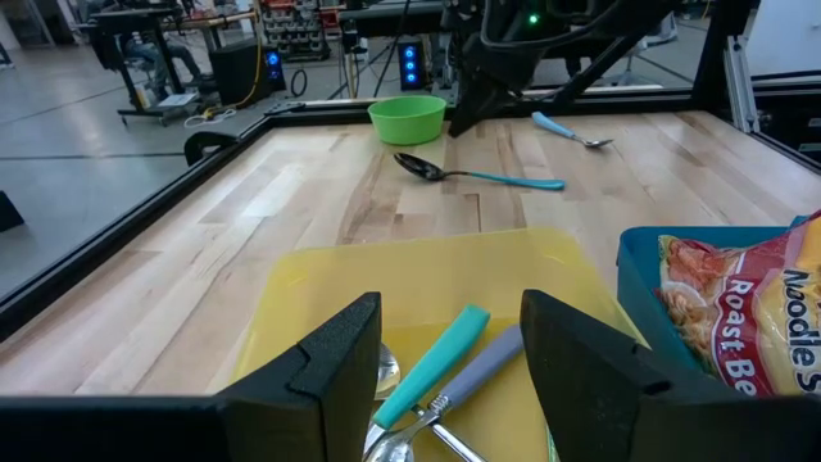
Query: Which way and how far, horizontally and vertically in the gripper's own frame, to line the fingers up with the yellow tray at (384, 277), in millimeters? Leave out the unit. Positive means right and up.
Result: (-30, -63)
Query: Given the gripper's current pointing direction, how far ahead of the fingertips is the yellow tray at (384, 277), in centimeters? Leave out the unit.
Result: 14.8
